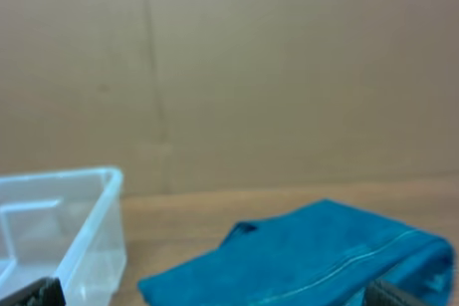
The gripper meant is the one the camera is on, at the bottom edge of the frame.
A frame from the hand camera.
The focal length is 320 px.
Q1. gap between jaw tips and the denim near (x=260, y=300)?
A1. 228 mm

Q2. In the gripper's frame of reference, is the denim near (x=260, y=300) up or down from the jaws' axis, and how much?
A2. 159 mm down

